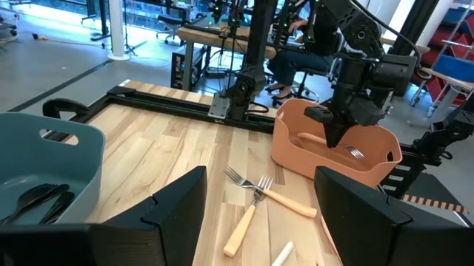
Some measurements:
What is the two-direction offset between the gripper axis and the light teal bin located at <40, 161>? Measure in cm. left by 33.9; down by 11.8
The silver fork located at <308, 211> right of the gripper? yes
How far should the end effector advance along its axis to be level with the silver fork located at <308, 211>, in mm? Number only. 281
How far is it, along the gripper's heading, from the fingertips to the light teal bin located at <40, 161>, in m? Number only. 0.254
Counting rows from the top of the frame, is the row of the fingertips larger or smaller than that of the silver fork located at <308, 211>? smaller
